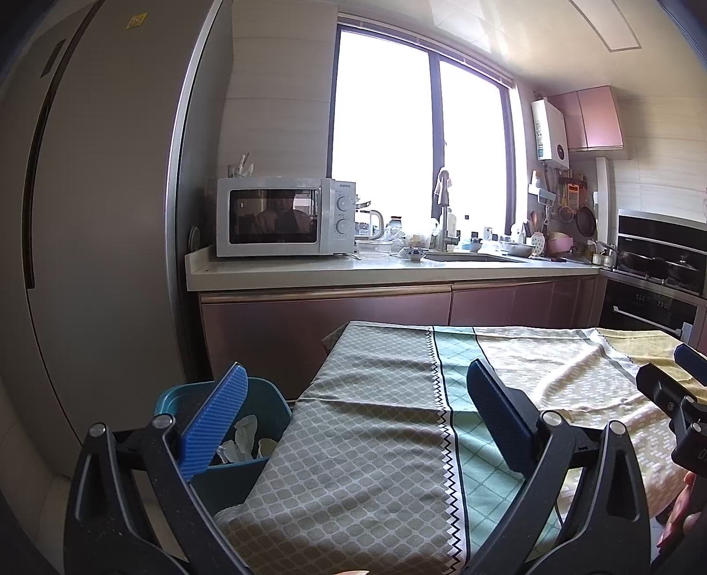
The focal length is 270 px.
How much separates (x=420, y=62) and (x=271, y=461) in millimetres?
1990

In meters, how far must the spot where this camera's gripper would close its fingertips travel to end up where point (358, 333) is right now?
0.365

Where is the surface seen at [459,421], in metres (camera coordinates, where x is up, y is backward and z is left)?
(-0.147, -0.252, -0.111)

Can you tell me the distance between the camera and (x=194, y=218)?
26.10 inches

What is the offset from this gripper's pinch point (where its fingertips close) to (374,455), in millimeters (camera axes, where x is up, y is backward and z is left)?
(-119, -81, -16)

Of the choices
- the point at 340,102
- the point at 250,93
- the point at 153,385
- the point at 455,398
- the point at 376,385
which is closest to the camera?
the point at 455,398

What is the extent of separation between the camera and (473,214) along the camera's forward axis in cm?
165.2

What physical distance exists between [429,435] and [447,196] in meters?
1.089

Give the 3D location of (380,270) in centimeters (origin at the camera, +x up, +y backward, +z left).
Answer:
(3.8, -72.1, -6.2)

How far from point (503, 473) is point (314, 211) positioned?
0.793m

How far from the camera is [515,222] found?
5.810 feet

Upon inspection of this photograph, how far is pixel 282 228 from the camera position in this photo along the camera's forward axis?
797mm

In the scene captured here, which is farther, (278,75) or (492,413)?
(278,75)

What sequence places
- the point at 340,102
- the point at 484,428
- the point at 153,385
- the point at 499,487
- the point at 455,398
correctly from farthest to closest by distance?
the point at 340,102 → the point at 153,385 → the point at 455,398 → the point at 484,428 → the point at 499,487

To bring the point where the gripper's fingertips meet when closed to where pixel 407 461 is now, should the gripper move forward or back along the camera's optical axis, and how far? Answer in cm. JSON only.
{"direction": "forward", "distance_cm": 7.2}

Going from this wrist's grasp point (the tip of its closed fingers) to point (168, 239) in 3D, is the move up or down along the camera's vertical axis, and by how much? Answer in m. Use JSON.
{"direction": "up", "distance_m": 0.130}

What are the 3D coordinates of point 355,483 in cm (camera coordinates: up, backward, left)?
(-16.0, -17.8, 0.1)

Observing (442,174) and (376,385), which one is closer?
(376,385)

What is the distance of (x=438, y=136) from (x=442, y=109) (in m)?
0.223

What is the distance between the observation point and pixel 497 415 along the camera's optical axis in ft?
0.270

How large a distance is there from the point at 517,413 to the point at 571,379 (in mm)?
375

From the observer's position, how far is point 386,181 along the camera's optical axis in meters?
1.386

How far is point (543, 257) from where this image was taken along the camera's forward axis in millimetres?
1605

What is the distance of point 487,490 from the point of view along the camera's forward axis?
0.520 feet

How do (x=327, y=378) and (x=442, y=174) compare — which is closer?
(x=327, y=378)

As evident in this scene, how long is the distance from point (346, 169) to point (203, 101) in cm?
83.5

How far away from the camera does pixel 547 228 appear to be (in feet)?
5.503
